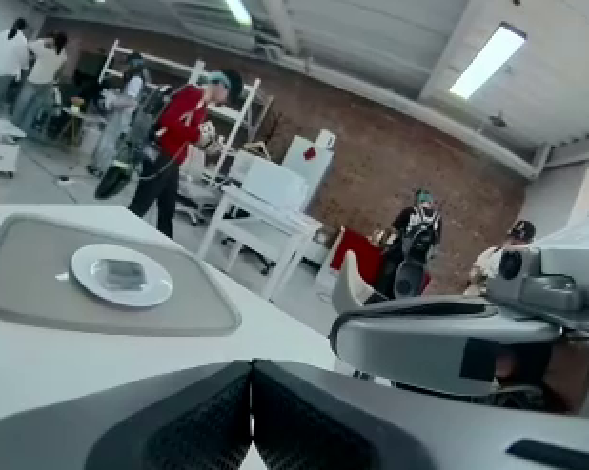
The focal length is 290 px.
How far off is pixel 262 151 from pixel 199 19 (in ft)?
7.605

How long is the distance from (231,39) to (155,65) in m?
1.503

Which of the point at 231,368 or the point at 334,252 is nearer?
the point at 231,368

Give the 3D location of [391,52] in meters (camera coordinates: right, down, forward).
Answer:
(1.215, -2.142, 3.030)

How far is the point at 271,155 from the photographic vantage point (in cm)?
405.5

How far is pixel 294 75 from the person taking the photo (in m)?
3.910

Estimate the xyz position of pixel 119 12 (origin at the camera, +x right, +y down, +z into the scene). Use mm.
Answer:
(-3059, -4055, 3745)

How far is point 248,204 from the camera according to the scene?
5.551 feet

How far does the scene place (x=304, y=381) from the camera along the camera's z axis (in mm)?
91

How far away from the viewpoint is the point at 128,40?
425.4 centimetres

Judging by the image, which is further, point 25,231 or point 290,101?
point 290,101

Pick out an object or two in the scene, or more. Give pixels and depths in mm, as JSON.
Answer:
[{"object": "plate", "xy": [84, 276], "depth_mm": 324}]

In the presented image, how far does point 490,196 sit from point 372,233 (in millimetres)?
1718

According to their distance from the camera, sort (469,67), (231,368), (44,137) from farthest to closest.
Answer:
(44,137) → (469,67) → (231,368)

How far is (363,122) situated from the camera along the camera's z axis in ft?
12.581

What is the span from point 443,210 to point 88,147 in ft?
17.350

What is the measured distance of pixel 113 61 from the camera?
401.3 centimetres

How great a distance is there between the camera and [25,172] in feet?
6.563
